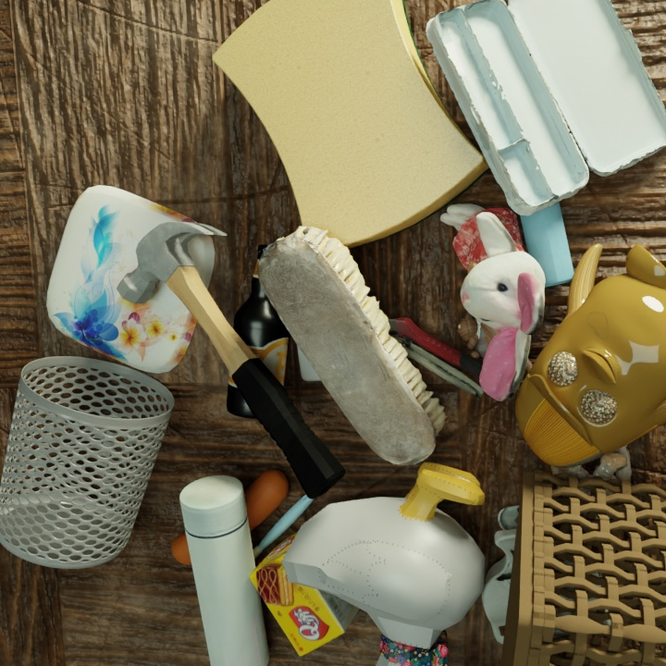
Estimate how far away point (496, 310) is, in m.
0.76
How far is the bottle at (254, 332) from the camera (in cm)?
90.6
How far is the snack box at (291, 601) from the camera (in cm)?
91.6
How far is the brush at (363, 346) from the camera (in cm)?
84.5
